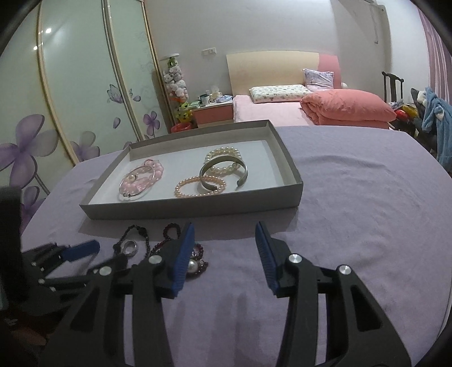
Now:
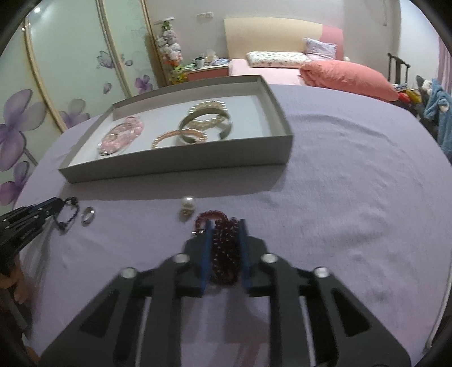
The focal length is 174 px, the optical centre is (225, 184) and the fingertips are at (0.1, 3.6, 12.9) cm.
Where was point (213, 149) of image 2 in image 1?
[235, 198]
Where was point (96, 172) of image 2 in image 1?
[119, 213]
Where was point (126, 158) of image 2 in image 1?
[152, 203]
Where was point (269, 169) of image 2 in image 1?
[283, 212]
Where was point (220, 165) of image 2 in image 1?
[240, 211]
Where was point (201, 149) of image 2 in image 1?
[224, 199]
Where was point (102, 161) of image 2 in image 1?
[127, 204]
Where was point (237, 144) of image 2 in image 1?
[256, 194]
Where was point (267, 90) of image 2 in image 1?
[277, 137]
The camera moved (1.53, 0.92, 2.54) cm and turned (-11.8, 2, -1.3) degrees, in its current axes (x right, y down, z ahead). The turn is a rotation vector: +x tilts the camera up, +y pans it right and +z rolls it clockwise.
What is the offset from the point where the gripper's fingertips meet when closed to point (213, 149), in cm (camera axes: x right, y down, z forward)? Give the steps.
Same point in image 1: (235, 198)
Lens distortion: small
Corrected for the turn = (235, 198) rotated by (11.8, -2, 1.3) degrees = (229, 162)
Parallax in x = 229 − 213 = 16 px
Pixels from centre = 229 − 225 = 4 px
Depth = (focal length × move right − pixels from centre × move ahead) / parallax = (174 × 1.53 − 4 × 2.54) / 16 = (266.22 − 10.16) / 16 = 256.06 / 16 = 16.0 cm
Right of the camera = (x − centre x) × depth / focal length = (213 − 225) × 16.0 / 174 = -1.1 cm
Down from the camera = (y − centre y) × depth / focal length = (149 − 184) × 16.0 / 174 = -3.2 cm
From the fingertips = (right, down, depth) − fingertips = (-1.1, -3.2, 16.0) − (0.1, 3.6, 12.9) = (-1.2, -6.8, 3.1) cm
Would closing now pinch that exact spot? no
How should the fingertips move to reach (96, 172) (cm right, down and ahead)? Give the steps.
Same point in image 1: (119, 213)
Lens distortion: too large to triangulate
Estimated depth ≈ 17.7 cm
Right of the camera ≈ -16.6 cm
Down from the camera ≈ -1.5 cm
From the fingertips = (right, down, depth) − fingertips = (-16.6, -1.5, 17.7) − (0.1, 3.6, 12.9) = (-16.7, -5.1, 4.8) cm
Would closing now pinch that exact spot? no
